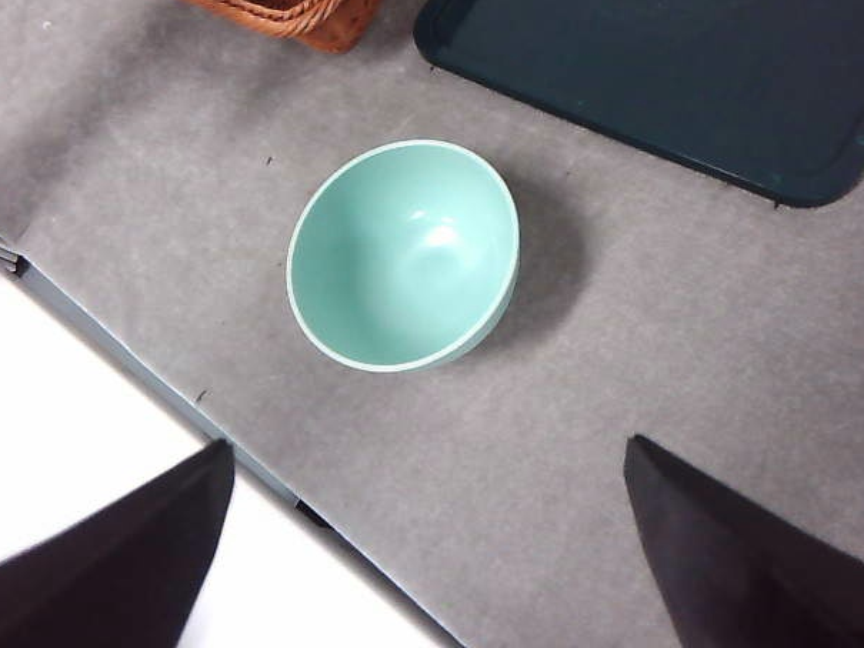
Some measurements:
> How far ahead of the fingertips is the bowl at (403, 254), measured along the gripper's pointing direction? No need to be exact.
Approx. 10 in.
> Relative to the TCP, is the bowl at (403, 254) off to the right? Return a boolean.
False
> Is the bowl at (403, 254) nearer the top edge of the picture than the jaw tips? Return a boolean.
True.
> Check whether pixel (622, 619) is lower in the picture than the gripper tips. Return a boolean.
True.
